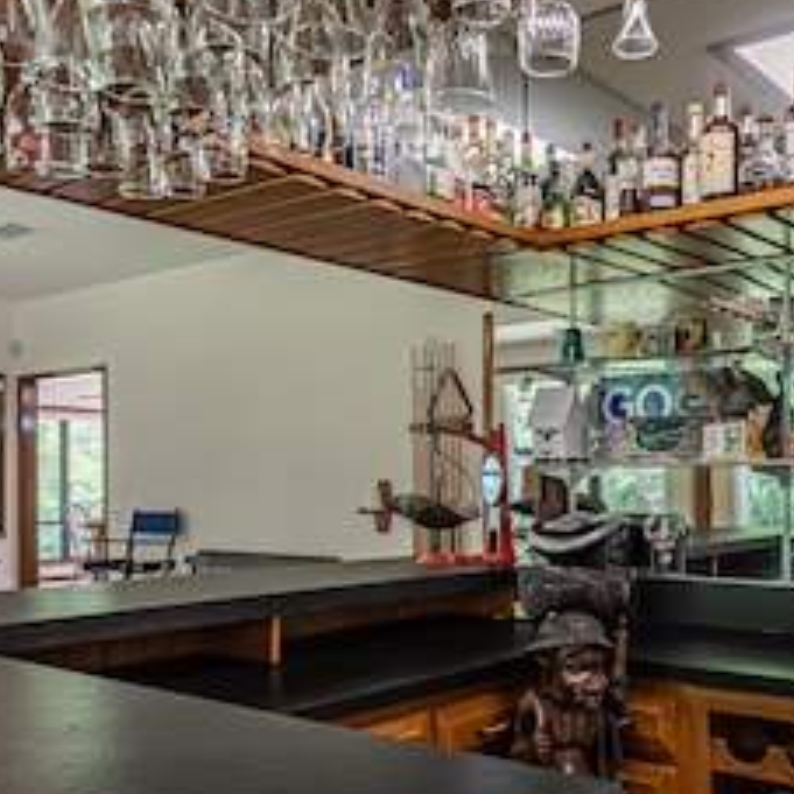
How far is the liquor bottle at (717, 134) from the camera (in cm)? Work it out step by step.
Edge pixels: (718, 83), (717, 198)
Actual size ~ 30.4 cm
Apparent size = sqrt((718 - 717)**2 + (198 - 83)**2) = 115 px
Focal length ~ 1030 px
Depth = focal length * actual size / apparent size = 1030 * 30.4 / 115 = 272.3 cm
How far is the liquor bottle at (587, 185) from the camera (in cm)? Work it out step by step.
Edge pixels: (587, 144), (587, 224)
Actual size ~ 23.3 cm
Apparent size = 224 - 144 = 80 px
Depth = focal length * actual size / apparent size = 1030 * 23.3 / 80 = 300.0 cm
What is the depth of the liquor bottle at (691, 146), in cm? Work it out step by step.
Edge pixels: (693, 101), (691, 204)
Actual size ~ 28.0 cm
Apparent size = sqrt((693 - 691)**2 + (204 - 101)**2) = 103 px
Depth = focal length * actual size / apparent size = 1030 * 28.0 / 103 = 280.0 cm
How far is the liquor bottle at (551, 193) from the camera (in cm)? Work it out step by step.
Edge pixels: (555, 147), (554, 229)
Actual size ~ 23.7 cm
Apparent size = sqrt((555 - 554)**2 + (229 - 147)**2) = 82 px
Depth = focal length * actual size / apparent size = 1030 * 23.7 / 82 = 297.7 cm
